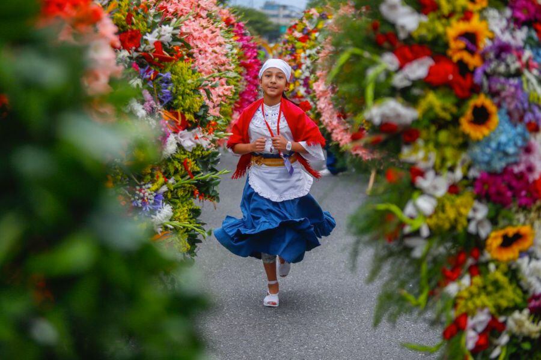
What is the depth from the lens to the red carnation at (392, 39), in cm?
221.3
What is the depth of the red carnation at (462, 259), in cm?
224.2
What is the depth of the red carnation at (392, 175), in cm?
222.7
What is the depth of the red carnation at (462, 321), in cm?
223.0
